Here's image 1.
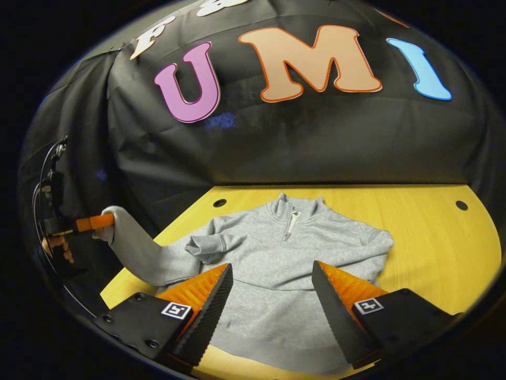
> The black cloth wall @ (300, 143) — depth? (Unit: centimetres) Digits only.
48.7
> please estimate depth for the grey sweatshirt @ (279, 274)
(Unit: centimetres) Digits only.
27.2
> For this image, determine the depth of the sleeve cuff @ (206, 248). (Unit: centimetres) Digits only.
34.6
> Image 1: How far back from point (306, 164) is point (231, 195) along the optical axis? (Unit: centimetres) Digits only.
16.2
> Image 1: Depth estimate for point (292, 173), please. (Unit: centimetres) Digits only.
56.3
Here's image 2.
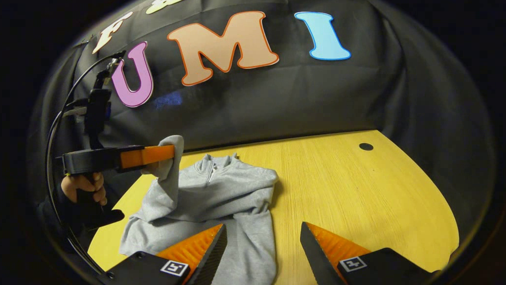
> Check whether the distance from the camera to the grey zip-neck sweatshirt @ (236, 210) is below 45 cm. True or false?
true
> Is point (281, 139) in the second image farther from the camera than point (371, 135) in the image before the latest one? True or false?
true
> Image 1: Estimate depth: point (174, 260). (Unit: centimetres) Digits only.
36.9
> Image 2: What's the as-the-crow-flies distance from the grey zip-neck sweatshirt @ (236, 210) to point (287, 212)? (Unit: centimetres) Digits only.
11.2
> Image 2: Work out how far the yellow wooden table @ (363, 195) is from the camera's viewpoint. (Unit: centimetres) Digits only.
28.2
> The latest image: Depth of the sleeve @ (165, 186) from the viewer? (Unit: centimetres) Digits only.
27.8
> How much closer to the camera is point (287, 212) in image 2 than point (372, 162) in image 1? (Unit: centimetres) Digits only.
11.3
